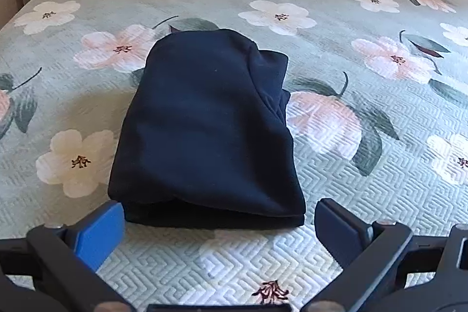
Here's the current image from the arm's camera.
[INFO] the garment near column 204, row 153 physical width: 21 cm
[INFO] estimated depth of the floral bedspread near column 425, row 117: 61 cm
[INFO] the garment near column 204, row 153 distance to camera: 42 cm
